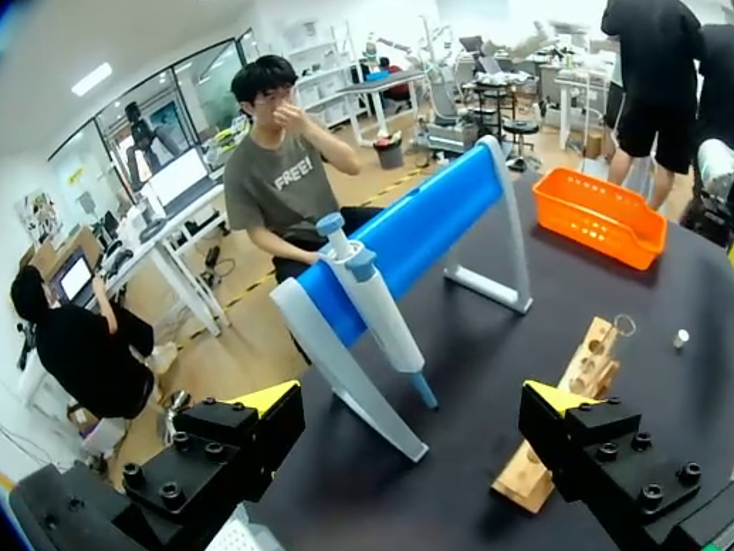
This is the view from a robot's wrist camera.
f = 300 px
[request] Where along the depth axis is the pipette near (374,311), counting from the camera? I need it in inches. Use a full sentence.
[reply] The z-distance from the camera to the pipette near (374,311) is 8.4 inches.
[request] Where along the depth axis is the surface at (437,389), counting from the camera? I need it in inches. Use a full sentence.
[reply] The z-distance from the camera to the surface at (437,389) is 15.5 inches.
[request] Where along the depth axis is the surface at (334,338), counting from the camera? I need it in inches. Use a full sentence.
[reply] The z-distance from the camera to the surface at (334,338) is 8.6 inches.
[request] Where along the depth axis is the surface at (474,375), counting from the camera? I need it in inches. Use a full sentence.
[reply] The z-distance from the camera to the surface at (474,375) is 15.4 inches.
